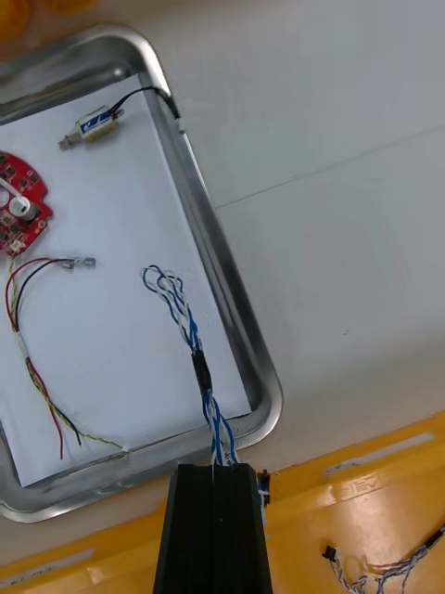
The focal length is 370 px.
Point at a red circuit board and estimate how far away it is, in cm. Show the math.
Location: (14, 176)
Endpoints: (26, 163), (26, 248)
Apparent size = 248 - 163 = 85 px
Actual size ≈ 7.1 cm
Distance from the camera = focal length · actual size / apparent size = 370 · 7.1 / 85 = 30.9 cm
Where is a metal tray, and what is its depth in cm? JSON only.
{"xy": [85, 62], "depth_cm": 28.6}
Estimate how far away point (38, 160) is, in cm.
30.5
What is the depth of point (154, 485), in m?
0.325
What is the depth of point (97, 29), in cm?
27.2
